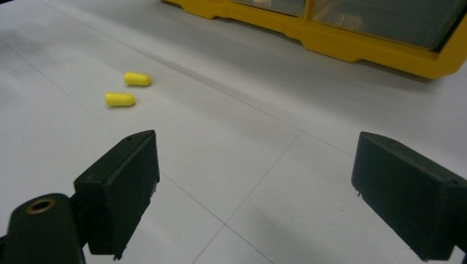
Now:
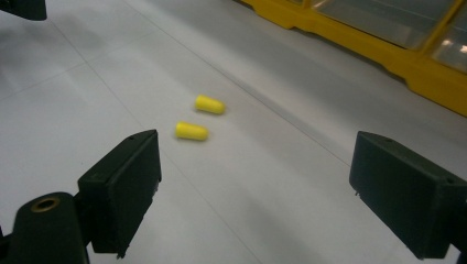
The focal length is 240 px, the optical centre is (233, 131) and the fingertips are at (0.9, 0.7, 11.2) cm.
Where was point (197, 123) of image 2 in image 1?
[124, 92]
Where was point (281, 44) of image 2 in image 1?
[204, 30]
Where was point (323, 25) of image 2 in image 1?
[234, 10]
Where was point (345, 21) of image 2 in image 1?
[250, 3]
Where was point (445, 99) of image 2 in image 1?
[331, 51]
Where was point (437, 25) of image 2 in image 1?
out of view
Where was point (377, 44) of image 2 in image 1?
[275, 17]
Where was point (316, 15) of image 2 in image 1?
[227, 2]
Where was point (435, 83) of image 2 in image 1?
[320, 38]
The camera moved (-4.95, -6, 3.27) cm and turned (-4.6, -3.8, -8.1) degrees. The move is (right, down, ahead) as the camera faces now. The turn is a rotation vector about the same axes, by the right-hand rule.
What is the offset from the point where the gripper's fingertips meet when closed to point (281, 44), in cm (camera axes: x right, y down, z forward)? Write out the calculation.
In image 1: (204, 30)
Lens distortion: small
Without the rotation = (204, 30) rotated by (4.6, 3.8, 8.1) degrees = (236, 5)
Parallax in x = 236 - 281 = -45 px
Pixels from centre = 236 - 233 = 3 px
Depth = (focal length · move right - pixels from centre · move ahead) / parallax = (240 · (-4.95) - 3 · 3.27) / (-45) = (-1188 - 9.81) / (-45) = -1197.81 / (-45) = 26.6 cm
Right of the camera = (x - centre x) · depth / focal length = (281 - 233) · 26.6 / 240 = 5.3 cm
Down from the camera = (y - centre y) · depth / focal length = (44 - 131) · 26.6 / 240 = -9.6 cm
From the fingertips = (right, down, depth) - fingertips = (5.3, -9.6, 26.6) - (0.9, 0.7, 11.2) = (4.4, -10.3, 15.4) cm
Would the fingertips close on that exact spot? no
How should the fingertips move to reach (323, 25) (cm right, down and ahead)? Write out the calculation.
In image 1: (234, 10)
Lens distortion: small
Without the rotation = (234, 10) rotated by (4.6, 3.8, 8.1) degrees = (270, -13)
Parallax in x = 270 - 323 = -53 px
Pixels from centre = 270 - 233 = 37 px
Depth = (focal length · move right - pixels from centre · move ahead) / parallax = (240 · (-4.95) - 37 · 3.27) / (-53) = (-1188 - 120.99) / (-53) = -1308.99 / (-53) = 24.7 cm
Right of the camera = (x - centre x) · depth / focal length = (323 - 233) · 24.7 / 240 = 9.3 cm
Down from the camera = (y - centre y) · depth / focal length = (25 - 131) · 24.7 / 240 = -10.9 cm
From the fingertips = (right, down, depth) - fingertips = (9.3, -10.9, 24.7) - (0.9, 0.7, 11.2) = (8.4, -11.6, 13.5) cm
Would the fingertips close on that exact spot? no
